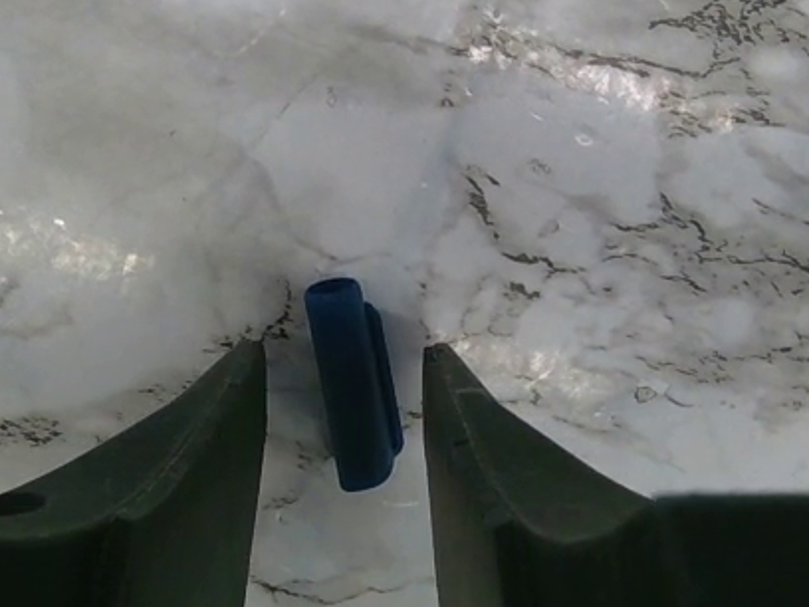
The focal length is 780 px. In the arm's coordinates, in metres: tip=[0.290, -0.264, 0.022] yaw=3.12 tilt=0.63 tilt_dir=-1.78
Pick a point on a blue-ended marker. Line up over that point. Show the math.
Blue-ended marker: pixel (347, 338)
Where the gripper would land: (344, 361)
Offset right in the image ≈ 0.001 m
Offset up in the image ≈ 0.005 m
Image right, in the arm's axes = (cos(yaw), sin(yaw)) = (cos(3.12), sin(3.12)) = (-1.000, 0.022)
Image up, in the arm's axes = (-sin(yaw), cos(yaw)) = (-0.022, -1.000)
Move = offset right × image right + offset up × image up = 0.001 × (-1.000, 0.022) + 0.005 × (-0.022, -1.000) = (-0.001, -0.005) m
New position = tip + move = (0.290, -0.264) + (-0.001, -0.005) = (0.289, -0.269) m
Distance to move = √((-0.001)² + (-0.005)²) = 0.005 m
Lined up already (within 0.02 m)? 0.005 < 0.02, so yes
